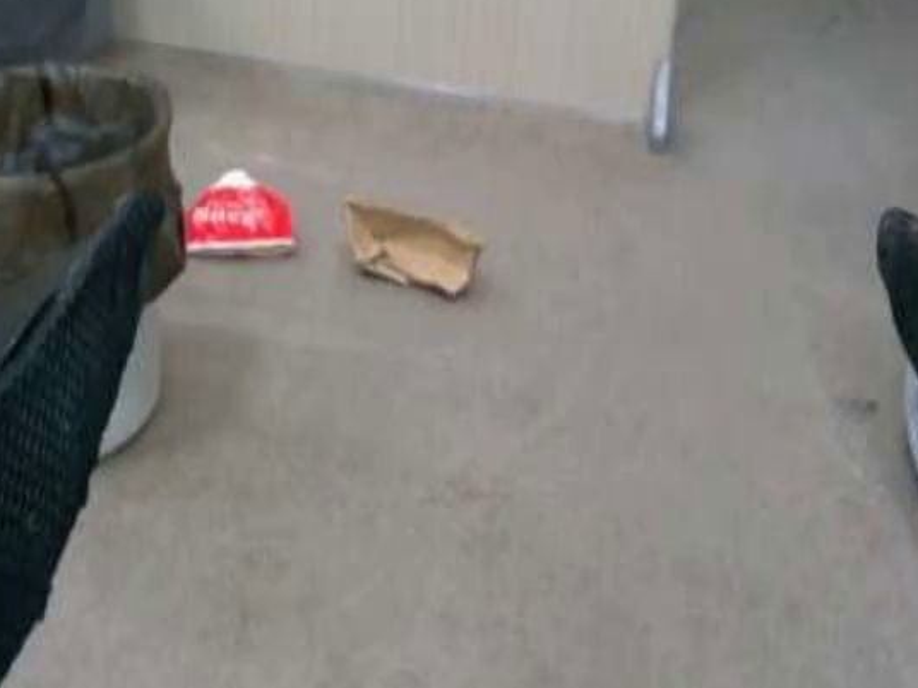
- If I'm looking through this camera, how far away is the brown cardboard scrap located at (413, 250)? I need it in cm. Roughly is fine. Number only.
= 117
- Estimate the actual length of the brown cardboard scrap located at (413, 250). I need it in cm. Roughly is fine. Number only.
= 18
